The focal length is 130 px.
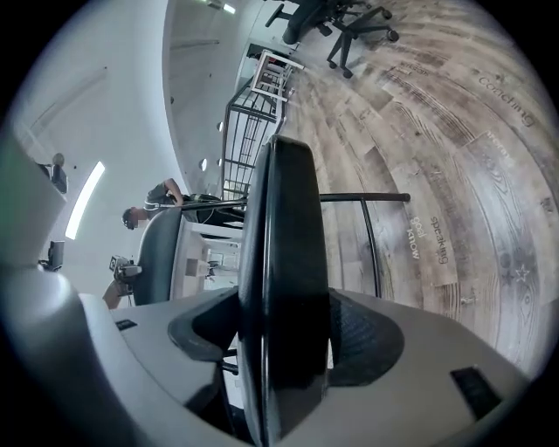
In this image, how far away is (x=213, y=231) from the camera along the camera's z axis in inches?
29.61

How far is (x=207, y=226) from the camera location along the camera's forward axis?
2.424ft
